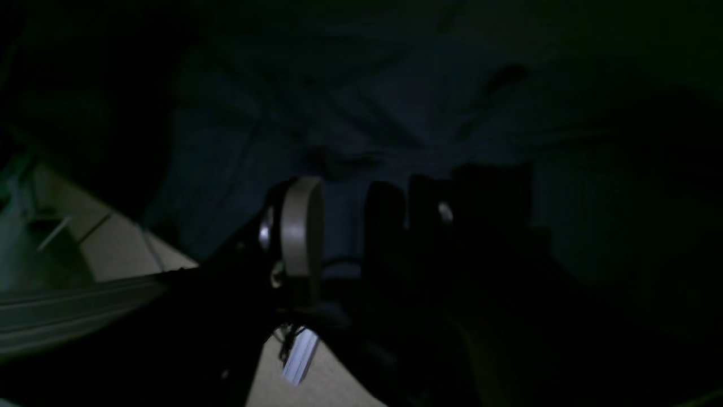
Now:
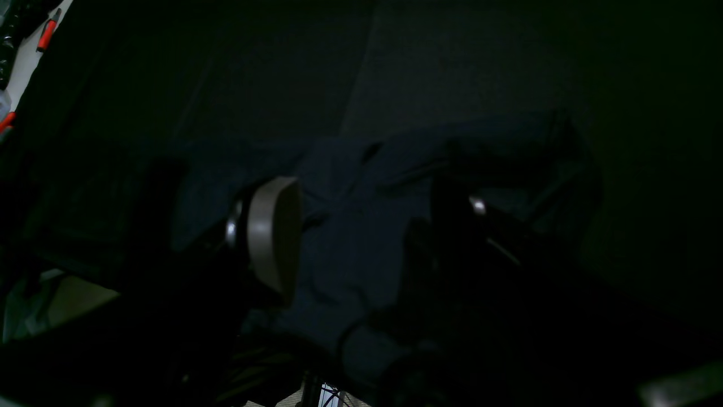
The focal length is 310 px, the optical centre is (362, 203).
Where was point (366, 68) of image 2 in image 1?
out of view
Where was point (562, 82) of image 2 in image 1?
out of view
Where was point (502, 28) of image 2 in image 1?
out of view
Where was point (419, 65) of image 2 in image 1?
out of view
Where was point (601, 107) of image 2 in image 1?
out of view
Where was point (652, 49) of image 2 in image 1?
out of view
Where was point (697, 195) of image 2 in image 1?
out of view
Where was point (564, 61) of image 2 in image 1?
out of view
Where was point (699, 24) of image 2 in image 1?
out of view
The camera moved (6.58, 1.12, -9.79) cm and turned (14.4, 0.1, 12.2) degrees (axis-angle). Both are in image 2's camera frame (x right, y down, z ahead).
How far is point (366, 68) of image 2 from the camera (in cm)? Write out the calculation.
Same point in image 1: out of view, so can't triangulate
Depth by eye ≈ 38.9 cm
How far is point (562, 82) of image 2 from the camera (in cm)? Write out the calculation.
Same point in image 1: out of view, so can't triangulate
Depth by eye ≈ 32.6 cm
